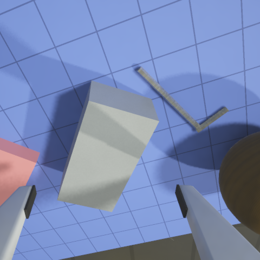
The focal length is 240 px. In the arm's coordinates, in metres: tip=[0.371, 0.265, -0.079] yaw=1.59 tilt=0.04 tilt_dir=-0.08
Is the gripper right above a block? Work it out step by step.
Block: pixel (106, 146)
Where the gripper would land: (106, 167)
Offset right in the image ≈ 0.001 m
Offset up in the image ≈ 0.014 m
Image right, in the arm's axes = (cos(yaw), sin(yaw)) = (cos(1.59), sin(1.59)) = (-0.019, 1.000)
Image up, in the arm's axes = (-sin(yaw), cos(yaw)) = (-1.000, -0.019)
Move = offset right · image right + offset up · image up = 0.001 · (-0.019, 1.000) + 0.014 · (-1.000, -0.019) = (-0.014, 0.001) m
Target = tip + move = (0.371, 0.265) + (-0.014, 0.001) = (0.357, 0.266) m
Distance to move = √((-0.014)² + 0.001²) = 0.014 m
Lined up (within 0.02 m)? 0.014 < 0.02, so yes
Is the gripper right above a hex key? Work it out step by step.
Hex key: pixel (177, 105)
Where the gripper would land: (106, 167)
Offset right in the image ≈ 0.040 m
Offset up in the image ≈ 0.026 m
Image right, in the arm's axes = (cos(yaw), sin(yaw)) = (cos(1.59), sin(1.59)) = (-0.019, 1.000)
Image up, in the arm's axes = (-sin(yaw), cos(yaw)) = (-1.000, -0.019)
Move = offset right · image right + offset up · image up = 0.040 · (-0.019, 1.000) + 0.026 · (-1.000, -0.019) = (-0.027, 0.040) m
Target = tip + move = (0.371, 0.265) + (-0.027, 0.040) = (0.344, 0.305) m
Distance to move = √((-0.027)² + 0.040²) = 0.048 m
Lined up (within 0.02 m)? 0.048 ≥ 0.02, so no
